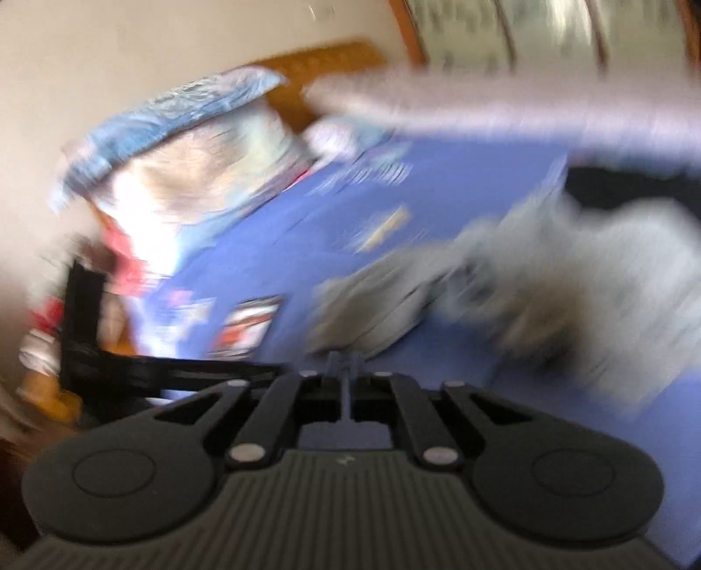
Which object lies further away from the lens, the spot at pixel column 394, row 77 or the spot at pixel column 554, row 112? Tell me briefly. -> That's the spot at pixel column 394, row 77.
Is the spot at pixel column 500, row 34 farther from the camera than the spot at pixel column 227, row 191? Yes or no? -> Yes
Of the two, the spot at pixel column 321, row 164 and the spot at pixel column 390, row 289, which one is farther back? Tell me briefly. -> Farther: the spot at pixel column 321, row 164
Work out how far the spot at pixel column 538, row 94 is from the camera's viewpoint. Tell me briefly. -> I'd say 75.7 cm.
